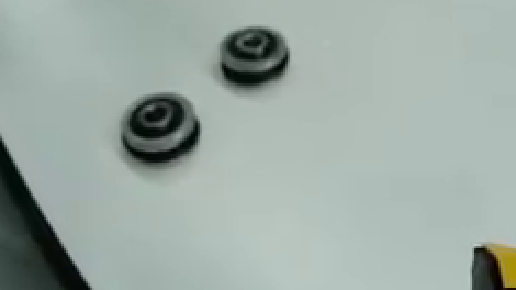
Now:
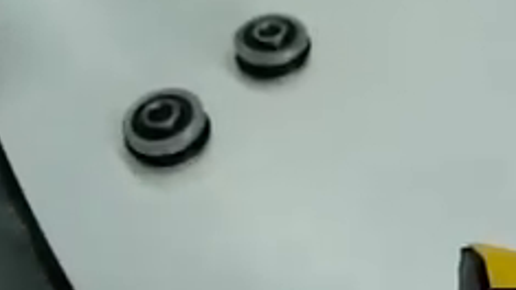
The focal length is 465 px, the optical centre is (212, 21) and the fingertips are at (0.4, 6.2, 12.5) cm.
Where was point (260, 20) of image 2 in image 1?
[243, 32]
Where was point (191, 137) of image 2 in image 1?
[182, 137]
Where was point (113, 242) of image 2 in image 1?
[115, 232]
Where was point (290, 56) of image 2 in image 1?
[271, 64]
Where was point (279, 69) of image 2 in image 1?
[262, 76]
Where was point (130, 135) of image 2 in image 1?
[127, 133]
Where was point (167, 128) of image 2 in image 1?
[162, 128]
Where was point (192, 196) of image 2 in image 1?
[186, 193]
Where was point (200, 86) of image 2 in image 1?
[190, 91]
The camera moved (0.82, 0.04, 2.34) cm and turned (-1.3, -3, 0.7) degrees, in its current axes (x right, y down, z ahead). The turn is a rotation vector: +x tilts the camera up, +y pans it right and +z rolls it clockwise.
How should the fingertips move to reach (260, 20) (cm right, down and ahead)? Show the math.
Match in image 1: (243, 32)
Lens distortion: small
Corrected for the turn = (243, 32) rotated by (1.3, 3, -0.7) degrees = (268, 21)
Disparity in x = 268 - 260 = 8 px, too small to triangulate
Estimated depth ≈ 26.8 cm
Right of the camera = (x - centre x) × depth / focal length = (260 - 212) × 26.8 / 465 = 2.8 cm
Down from the camera = (y - centre y) × depth / focal length = (20 - 21) × 26.8 / 465 = -0.1 cm
From the fingertips = (right, down, depth) - fingertips = (2.8, -0.1, 26.8) - (0.4, 6.2, 12.5) = (2.4, -6.3, 14.3) cm
Would the fingertips close on that exact spot? no
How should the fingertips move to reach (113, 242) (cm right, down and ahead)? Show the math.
Match in image 1: (115, 232)
Lens distortion: large, but it has little effect on this depth
Corrected for the turn = (115, 232) rotated by (1.3, 3, -0.7) degrees = (143, 219)
Disparity in x = 143 - 113 = 30 px
Pixels from centre = 143 - 212 = -69 px
Depth = (focal length × move right - pixels from centre × move ahead) / disparity = (465 × 0.82 - (-69) × 2.34) / 30 = (381.3 - (-161.46)) / 30 = 542.76 / 30 = 18.1 cm
Right of the camera ≈ -4.3 cm
Down from the camera ≈ 9.5 cm
From the fingertips = (right, down, depth) - fingertips = (-4.3, 9.5, 18.1) - (0.4, 6.2, 12.5) = (-4.7, 3.3, 5.6) cm
Would the fingertips close on that exact spot? no
